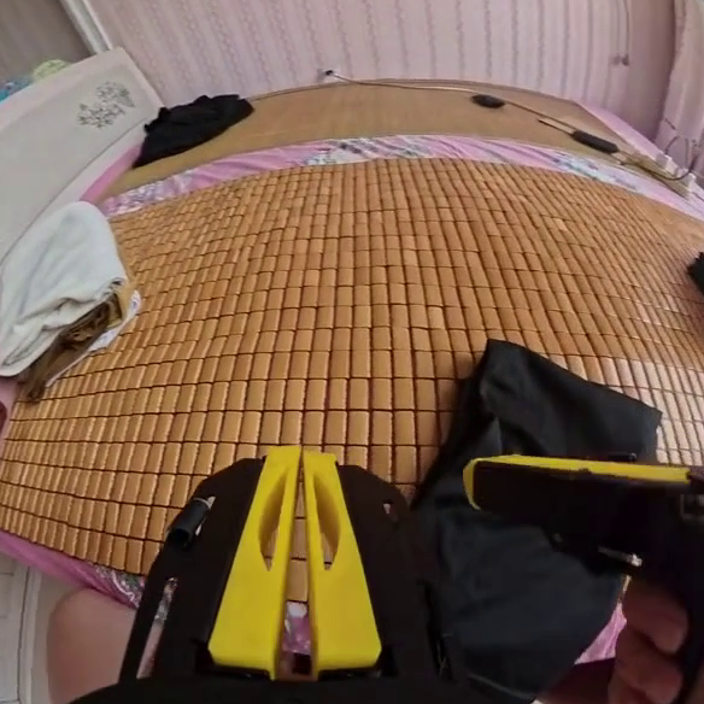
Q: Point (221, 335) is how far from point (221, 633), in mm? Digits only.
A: 450
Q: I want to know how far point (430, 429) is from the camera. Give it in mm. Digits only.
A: 347
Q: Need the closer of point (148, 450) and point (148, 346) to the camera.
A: point (148, 450)
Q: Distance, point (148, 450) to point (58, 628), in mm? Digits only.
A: 263
